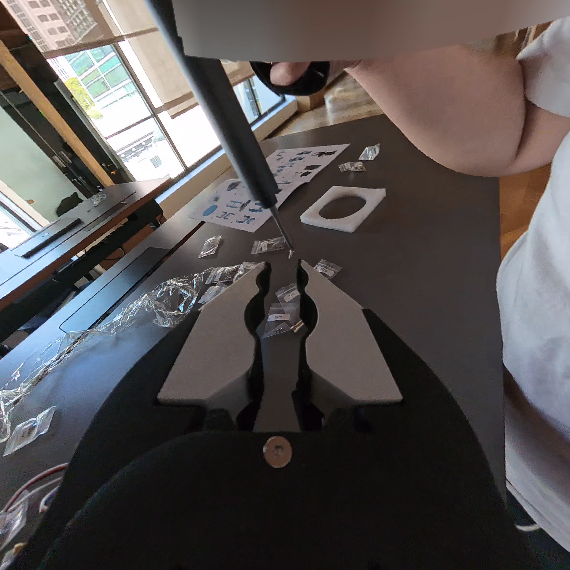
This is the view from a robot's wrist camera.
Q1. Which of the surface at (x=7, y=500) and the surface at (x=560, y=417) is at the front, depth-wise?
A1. The surface at (x=560, y=417).

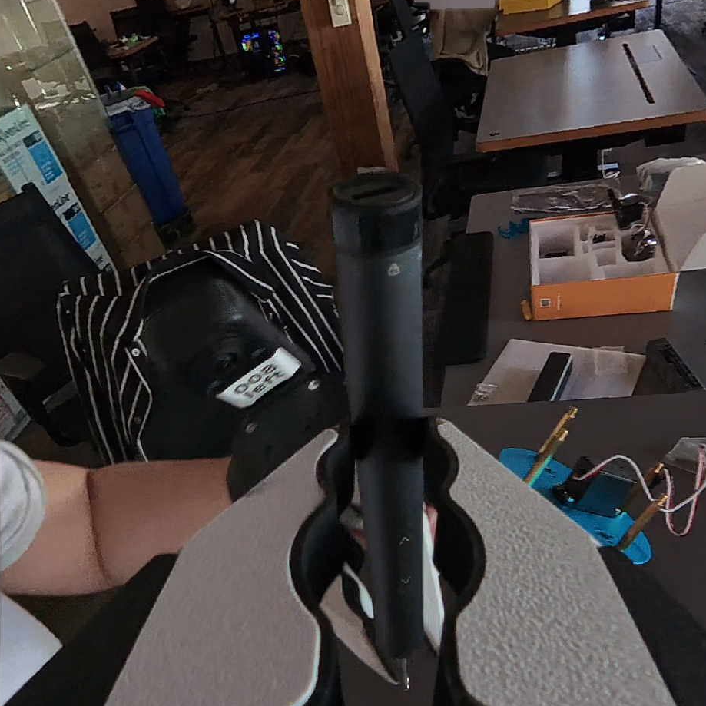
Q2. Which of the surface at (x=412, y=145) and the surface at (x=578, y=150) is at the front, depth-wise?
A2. The surface at (x=578, y=150).

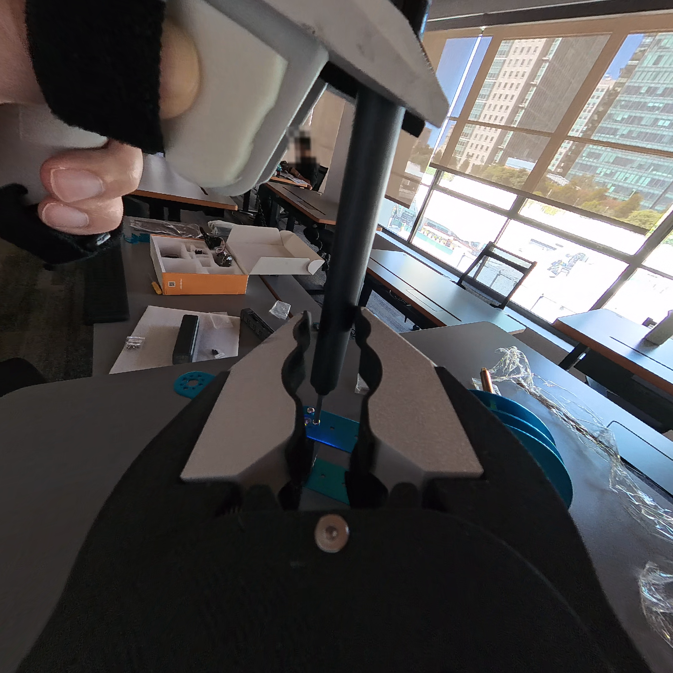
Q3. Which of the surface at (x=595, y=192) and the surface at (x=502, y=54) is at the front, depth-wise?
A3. The surface at (x=595, y=192).

